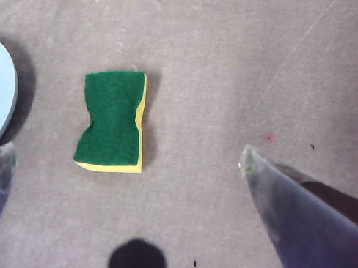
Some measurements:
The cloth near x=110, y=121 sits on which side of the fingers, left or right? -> left
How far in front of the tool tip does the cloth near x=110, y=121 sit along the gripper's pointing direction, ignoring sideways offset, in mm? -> 186 millimetres
